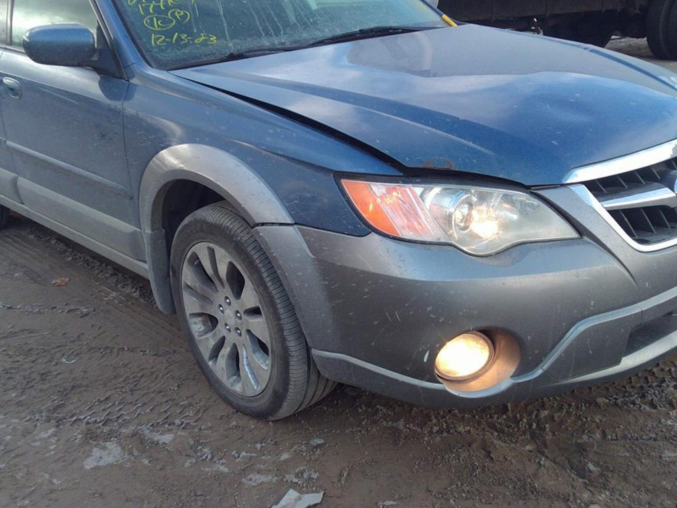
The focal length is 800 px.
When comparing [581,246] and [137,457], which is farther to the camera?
[137,457]

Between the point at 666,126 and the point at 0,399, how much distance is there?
265 centimetres

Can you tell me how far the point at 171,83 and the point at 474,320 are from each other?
4.60ft

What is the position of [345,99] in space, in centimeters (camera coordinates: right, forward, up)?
(2, 256, 50)

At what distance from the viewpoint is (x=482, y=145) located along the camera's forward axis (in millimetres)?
2334

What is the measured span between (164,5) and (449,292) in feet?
5.87

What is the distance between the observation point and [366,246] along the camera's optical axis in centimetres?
225

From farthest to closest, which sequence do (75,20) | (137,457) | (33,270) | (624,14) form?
(624,14) → (33,270) → (75,20) → (137,457)

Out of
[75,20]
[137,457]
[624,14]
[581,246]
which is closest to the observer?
[581,246]

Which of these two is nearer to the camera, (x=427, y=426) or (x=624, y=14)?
(x=427, y=426)

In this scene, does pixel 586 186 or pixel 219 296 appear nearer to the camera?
pixel 586 186

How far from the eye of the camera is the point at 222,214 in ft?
8.77

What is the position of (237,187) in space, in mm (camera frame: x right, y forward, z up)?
(-322, 2533, 213)

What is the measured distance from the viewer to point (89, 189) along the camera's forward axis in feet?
11.0

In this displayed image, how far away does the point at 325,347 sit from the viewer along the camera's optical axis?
96.1 inches

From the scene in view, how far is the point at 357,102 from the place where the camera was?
8.33 feet

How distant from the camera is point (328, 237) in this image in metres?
2.31

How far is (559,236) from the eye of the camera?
2.28 m

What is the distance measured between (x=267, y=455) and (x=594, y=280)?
1216mm

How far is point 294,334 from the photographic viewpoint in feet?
8.30

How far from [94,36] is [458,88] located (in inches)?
56.3

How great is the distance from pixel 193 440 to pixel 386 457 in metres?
0.69

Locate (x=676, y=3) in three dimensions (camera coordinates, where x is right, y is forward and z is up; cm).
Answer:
(479, 1120, 355)
